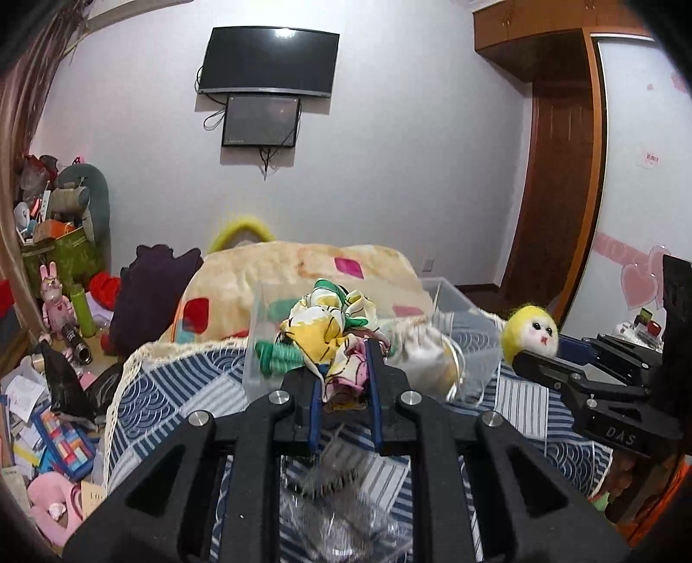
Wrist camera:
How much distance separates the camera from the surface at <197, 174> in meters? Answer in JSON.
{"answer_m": 1.21}

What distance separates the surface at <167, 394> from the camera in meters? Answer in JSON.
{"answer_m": 0.23}

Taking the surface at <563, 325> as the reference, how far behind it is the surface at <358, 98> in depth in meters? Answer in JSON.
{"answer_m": 0.24}

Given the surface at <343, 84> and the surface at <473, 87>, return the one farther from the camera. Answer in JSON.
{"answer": "surface at <473, 87>"}

